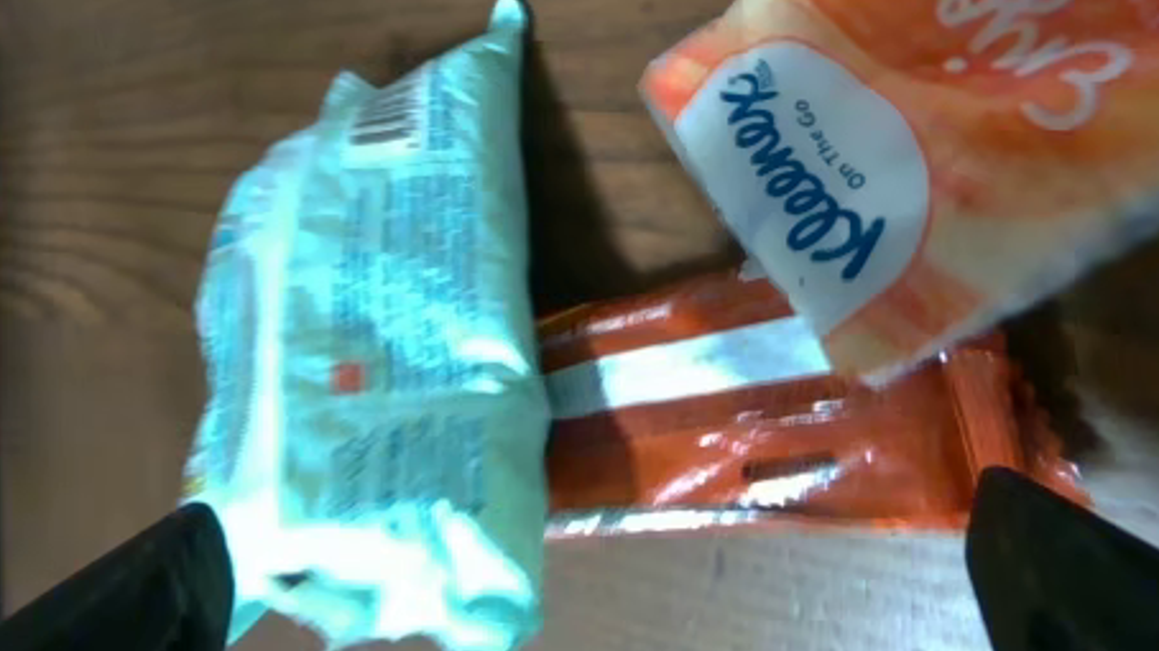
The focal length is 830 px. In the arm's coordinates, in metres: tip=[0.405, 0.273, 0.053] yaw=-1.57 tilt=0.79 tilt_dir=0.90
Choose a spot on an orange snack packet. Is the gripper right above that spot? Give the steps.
Orange snack packet: at (713, 432)
Spot straight below the gripper: (738, 496)
Offset right in the image ~ -0.005 m
Offset up in the image ~ 0.009 m
Image right, in the arm's axes = (cos(yaw), sin(yaw)) = (cos(-1.57), sin(-1.57)) = (0.001, -1.000)
Image up, in the arm's axes = (-sin(yaw), cos(yaw)) = (1.000, 0.001)
Move = offset right * image right + offset up * image up = -0.005 * (0.001, -1.000) + 0.009 * (1.000, 0.001) = (0.009, 0.005) m
Goal = tip + move = (0.405, 0.273) + (0.009, 0.005) = (0.414, 0.278) m
Distance to move = sqrt(0.009**2 + 0.005**2) = 0.010 m
Lined up (within 0.02 m)? 0.010 < 0.02, so yes
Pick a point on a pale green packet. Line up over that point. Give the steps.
Pale green packet: at (366, 465)
Spot straight below the gripper: (738, 496)
Offset right in the image ~ -0.051 m
Offset up in the image ~ 0.003 m
Image right, in the arm's axes = (cos(yaw), sin(yaw)) = (cos(-1.57), sin(-1.57)) = (0.001, -1.000)
Image up, in the arm's axes = (-sin(yaw), cos(yaw)) = (1.000, 0.001)
Move = offset right * image right + offset up * image up = -0.051 * (0.001, -1.000) + 0.003 * (1.000, 0.001) = (0.003, 0.051) m
Goal = tip + move = (0.405, 0.273) + (0.003, 0.051) = (0.408, 0.324) m
Distance to move = sqrt(0.003**2 + 0.051**2) = 0.051 m
Lined up to begin with (within 0.02 m)? 0.051 >= 0.02, so no
